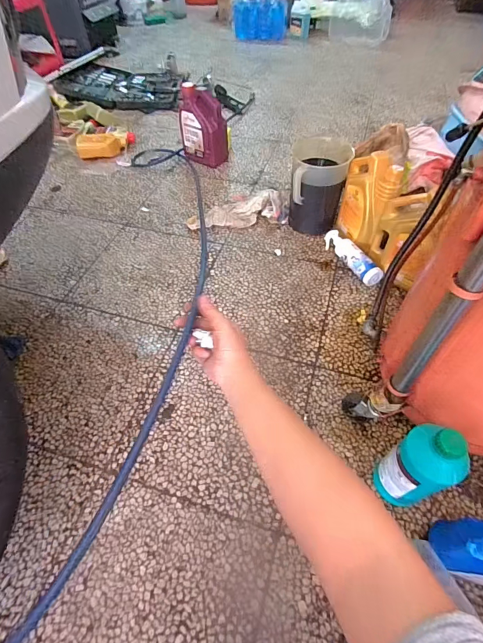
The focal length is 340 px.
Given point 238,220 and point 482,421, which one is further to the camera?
point 238,220

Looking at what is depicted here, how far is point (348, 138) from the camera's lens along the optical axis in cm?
161.6

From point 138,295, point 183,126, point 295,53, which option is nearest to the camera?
point 138,295

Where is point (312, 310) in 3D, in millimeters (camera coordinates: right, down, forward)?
(207, -31, 995)

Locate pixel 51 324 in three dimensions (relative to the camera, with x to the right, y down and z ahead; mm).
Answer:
(-541, 9, 976)

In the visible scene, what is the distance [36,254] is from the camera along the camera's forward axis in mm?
1153

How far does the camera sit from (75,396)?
844mm

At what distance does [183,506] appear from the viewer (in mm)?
695

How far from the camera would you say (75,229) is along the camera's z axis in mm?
1231

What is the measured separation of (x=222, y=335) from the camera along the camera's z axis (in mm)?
472

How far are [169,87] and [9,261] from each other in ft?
4.47

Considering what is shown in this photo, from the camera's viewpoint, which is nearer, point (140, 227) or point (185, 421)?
point (185, 421)

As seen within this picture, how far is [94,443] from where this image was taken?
0.77 meters

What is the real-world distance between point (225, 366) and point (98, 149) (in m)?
1.46

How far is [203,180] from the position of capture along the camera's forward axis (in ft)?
4.63

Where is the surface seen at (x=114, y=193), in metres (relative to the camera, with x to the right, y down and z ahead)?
(-0.509, -0.517, 1.381)

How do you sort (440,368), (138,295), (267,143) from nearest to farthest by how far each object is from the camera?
1. (440,368)
2. (138,295)
3. (267,143)

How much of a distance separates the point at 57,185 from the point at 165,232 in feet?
1.82

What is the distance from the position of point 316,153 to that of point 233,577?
1126 millimetres

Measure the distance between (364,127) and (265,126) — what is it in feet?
1.56

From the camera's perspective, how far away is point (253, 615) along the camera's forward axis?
1.950 feet

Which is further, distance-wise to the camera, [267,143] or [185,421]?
[267,143]

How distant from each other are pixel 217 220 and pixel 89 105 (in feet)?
3.42
